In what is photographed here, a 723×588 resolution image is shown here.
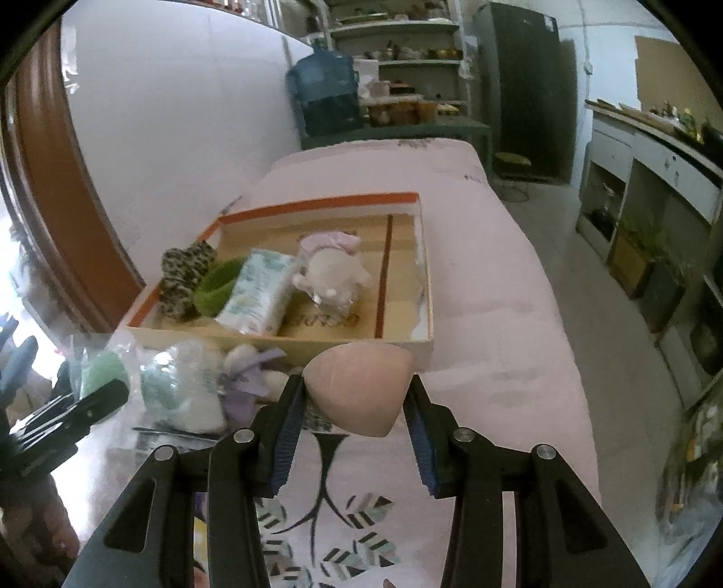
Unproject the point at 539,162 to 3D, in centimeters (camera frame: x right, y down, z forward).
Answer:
(146.1, -117.2, 164.2)

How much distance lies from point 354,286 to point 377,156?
49.4 cm

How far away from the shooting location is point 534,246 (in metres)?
1.152

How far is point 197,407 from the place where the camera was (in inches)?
5.06

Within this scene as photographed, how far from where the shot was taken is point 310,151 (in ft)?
2.188

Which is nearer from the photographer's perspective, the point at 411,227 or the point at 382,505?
the point at 382,505

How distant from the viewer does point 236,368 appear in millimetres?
168

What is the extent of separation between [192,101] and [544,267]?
4.532 ft

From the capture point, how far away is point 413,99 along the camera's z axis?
89.0cm

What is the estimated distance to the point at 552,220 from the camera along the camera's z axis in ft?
4.271

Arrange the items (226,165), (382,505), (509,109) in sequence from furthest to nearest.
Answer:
(509,109) > (226,165) > (382,505)

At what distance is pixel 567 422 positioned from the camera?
0.439 ft

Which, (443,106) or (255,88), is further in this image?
(443,106)

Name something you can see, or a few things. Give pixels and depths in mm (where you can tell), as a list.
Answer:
- pink sponge [359, 389]: 95 mm
- blue water jug [326, 93]
- purple bow [253, 376]: 160 mm
- box [424, 290]
- white plush [332, 272]: 207 mm

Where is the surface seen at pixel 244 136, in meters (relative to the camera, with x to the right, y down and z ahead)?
(-0.306, -0.471, 0.608)

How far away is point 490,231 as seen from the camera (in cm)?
30.0

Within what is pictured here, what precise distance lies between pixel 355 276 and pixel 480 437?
0.150 m

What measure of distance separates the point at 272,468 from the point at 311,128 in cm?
130.0
